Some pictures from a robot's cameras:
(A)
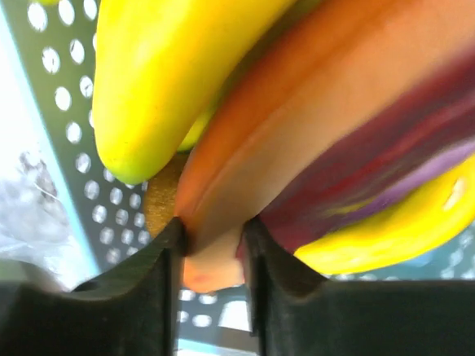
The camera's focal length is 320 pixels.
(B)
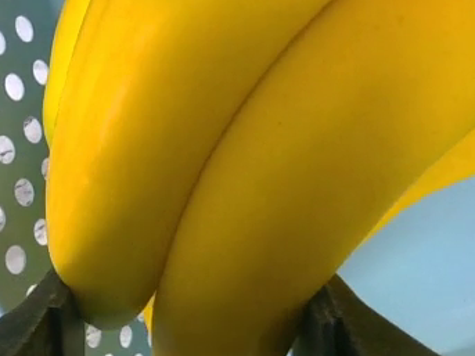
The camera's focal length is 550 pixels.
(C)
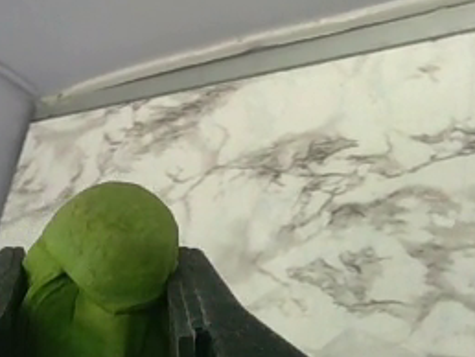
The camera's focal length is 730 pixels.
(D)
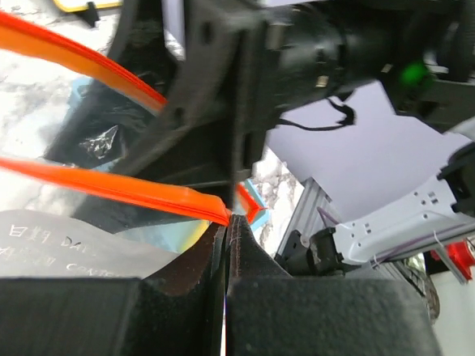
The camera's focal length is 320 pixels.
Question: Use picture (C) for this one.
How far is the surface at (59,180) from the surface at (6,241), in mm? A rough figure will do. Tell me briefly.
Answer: Approximately 94mm.

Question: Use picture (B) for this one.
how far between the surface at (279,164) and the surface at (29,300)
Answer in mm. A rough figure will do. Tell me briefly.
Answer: ~55mm

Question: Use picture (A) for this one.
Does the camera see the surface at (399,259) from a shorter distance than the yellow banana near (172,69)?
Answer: No.

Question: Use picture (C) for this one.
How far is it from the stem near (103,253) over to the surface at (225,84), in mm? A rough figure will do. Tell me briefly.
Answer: Approximately 520mm.

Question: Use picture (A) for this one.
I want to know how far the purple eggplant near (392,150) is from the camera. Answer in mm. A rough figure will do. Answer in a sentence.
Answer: The camera is 114mm from the purple eggplant near (392,150).

